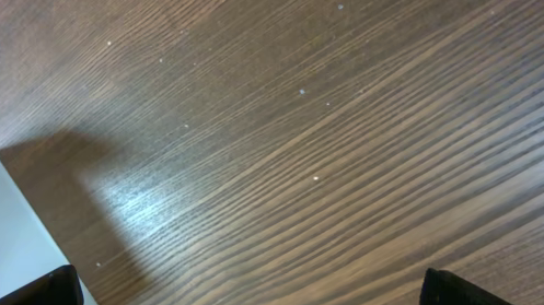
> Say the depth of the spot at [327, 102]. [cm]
27.1 centimeters
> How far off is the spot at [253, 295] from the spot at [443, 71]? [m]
0.230 meters
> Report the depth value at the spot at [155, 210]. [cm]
30.9 centimeters
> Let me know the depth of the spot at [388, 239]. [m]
0.274 meters
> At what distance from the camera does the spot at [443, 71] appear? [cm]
25.4 centimeters
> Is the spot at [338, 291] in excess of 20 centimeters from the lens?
yes
